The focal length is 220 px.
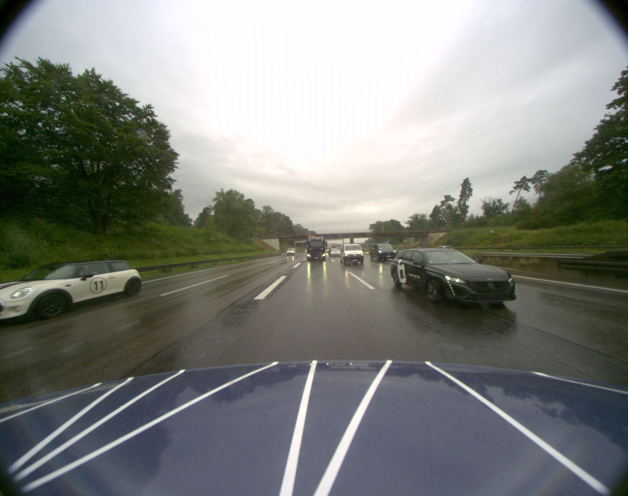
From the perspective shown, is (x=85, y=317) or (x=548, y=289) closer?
(x=85, y=317)

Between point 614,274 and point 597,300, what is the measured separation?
918 millimetres

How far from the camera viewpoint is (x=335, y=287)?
360 inches

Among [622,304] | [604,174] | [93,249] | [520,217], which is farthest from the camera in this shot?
[520,217]

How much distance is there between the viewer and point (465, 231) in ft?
194

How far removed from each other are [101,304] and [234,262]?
22.5 metres

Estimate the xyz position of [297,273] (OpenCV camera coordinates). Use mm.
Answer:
(-1187, 1578, 14967)

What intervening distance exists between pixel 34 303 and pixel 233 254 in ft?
101

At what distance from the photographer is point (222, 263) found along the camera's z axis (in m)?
26.5

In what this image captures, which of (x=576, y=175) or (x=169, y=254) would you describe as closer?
(x=169, y=254)

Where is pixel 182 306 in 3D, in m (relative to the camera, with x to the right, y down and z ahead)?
(-4.21, 1.75, 6.98)

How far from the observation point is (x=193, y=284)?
11.3 m

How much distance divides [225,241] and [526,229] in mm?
63090

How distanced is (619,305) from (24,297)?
14.2m

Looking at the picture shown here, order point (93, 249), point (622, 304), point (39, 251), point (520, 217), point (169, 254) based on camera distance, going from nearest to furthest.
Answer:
point (622, 304), point (39, 251), point (93, 249), point (169, 254), point (520, 217)

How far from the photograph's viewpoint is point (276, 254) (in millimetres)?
57661

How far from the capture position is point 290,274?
14.4m

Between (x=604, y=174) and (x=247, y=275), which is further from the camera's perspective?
(x=604, y=174)

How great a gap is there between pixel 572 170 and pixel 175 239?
7112cm

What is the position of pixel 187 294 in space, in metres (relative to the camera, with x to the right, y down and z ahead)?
(-5.18, 1.77, 8.94)

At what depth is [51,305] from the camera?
5.53m

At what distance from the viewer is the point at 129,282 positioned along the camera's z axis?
7.91m

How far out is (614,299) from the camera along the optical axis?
17.6ft
